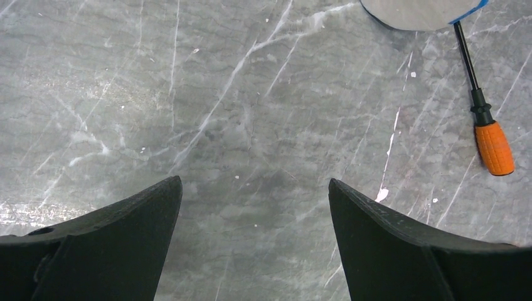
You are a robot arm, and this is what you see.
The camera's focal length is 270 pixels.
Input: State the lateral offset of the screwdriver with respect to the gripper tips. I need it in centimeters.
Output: right 26.2 centimeters
